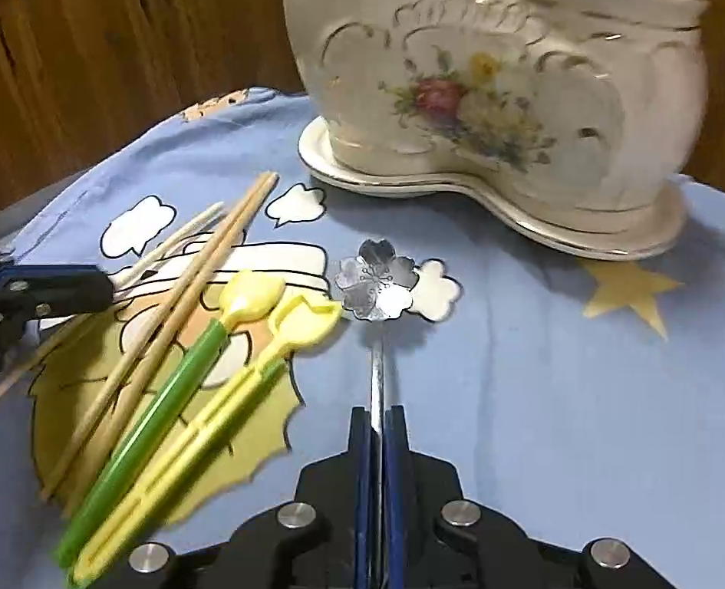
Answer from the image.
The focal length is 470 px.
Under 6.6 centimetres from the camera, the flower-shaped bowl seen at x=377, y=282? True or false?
False
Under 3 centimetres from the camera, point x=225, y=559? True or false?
False
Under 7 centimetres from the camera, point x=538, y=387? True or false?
False
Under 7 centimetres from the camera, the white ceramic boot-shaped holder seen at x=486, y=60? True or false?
False
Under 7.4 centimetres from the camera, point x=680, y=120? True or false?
False
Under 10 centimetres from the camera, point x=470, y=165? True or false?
False
